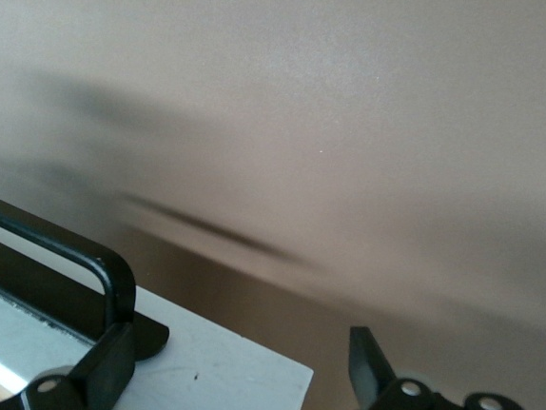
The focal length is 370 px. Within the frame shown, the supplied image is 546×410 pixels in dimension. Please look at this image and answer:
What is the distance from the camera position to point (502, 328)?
0.797 feet

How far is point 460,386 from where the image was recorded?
25.8 cm

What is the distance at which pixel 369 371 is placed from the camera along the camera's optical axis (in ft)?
0.391

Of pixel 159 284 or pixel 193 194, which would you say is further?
pixel 159 284

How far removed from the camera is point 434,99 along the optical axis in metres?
0.236

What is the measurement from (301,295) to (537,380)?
164mm

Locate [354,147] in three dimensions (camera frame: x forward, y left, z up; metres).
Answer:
(0.259, -0.057, 0.040)

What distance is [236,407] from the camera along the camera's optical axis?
0.492 feet

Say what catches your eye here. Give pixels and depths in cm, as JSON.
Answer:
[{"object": "handle", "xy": [105, 275], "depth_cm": 13.7}]

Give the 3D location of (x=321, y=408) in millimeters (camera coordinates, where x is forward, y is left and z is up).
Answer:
(300, -40, -166)

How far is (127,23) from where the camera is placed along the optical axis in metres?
0.310

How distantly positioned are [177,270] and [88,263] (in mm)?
198

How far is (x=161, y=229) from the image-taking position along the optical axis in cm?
33.2

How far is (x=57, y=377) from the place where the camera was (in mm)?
111

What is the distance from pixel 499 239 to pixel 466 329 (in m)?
0.066

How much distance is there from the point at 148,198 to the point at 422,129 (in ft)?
0.764

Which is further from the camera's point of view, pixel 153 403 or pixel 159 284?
pixel 159 284

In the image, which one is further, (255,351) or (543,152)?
(543,152)
